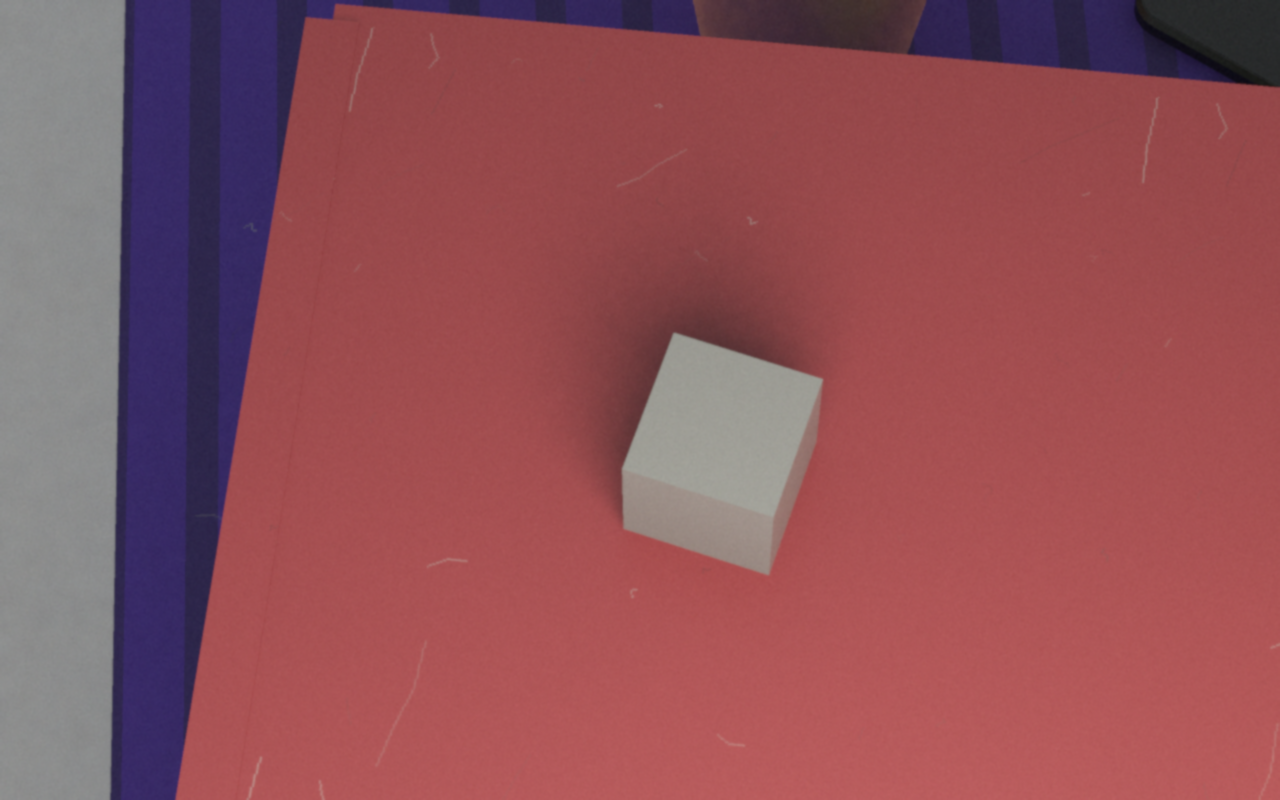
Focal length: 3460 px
* **the spot at pixel (573, 333) distance to camera:** 581mm
* **closest to lens, the block @ (720, 453) or the spot at pixel (130, 329):** the block @ (720, 453)
* **depth of the spot at pixel (576, 793):** 548mm
* **more distant of the spot at pixel (917, 9) / the spot at pixel (431, 269):** the spot at pixel (917, 9)
* **the spot at pixel (1180, 14)-the spot at pixel (1266, 390) closer to camera:** the spot at pixel (1266, 390)
* **the block @ (720, 453) distance from the spot at pixel (573, 333):** 48mm
